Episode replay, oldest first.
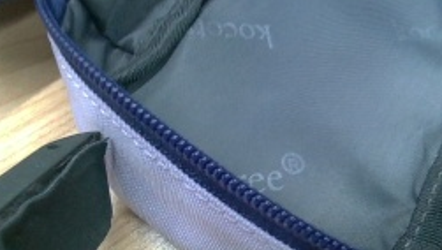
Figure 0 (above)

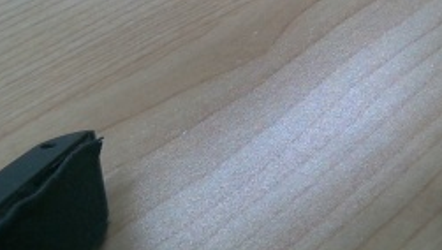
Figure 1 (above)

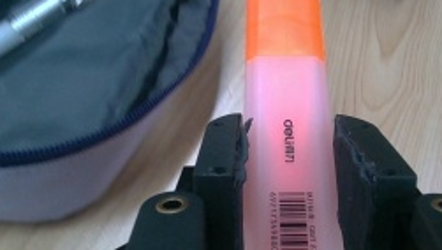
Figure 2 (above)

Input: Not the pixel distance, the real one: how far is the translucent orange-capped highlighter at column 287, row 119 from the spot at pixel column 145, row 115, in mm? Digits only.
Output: 69
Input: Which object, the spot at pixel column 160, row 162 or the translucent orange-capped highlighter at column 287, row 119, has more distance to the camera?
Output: spot at pixel column 160, row 162
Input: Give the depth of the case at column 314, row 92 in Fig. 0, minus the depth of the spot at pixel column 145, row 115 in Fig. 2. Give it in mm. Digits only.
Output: -47
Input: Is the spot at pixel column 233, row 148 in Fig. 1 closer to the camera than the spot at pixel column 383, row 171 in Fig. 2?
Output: No
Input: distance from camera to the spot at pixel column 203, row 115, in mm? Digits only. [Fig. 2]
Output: 203
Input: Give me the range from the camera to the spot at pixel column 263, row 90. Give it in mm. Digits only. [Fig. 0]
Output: 113
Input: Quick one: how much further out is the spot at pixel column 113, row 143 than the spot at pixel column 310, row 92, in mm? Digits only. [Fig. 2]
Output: 39
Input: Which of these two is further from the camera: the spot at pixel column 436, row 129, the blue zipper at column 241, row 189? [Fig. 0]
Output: spot at pixel column 436, row 129
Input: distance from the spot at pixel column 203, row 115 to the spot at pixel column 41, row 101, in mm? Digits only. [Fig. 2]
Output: 78
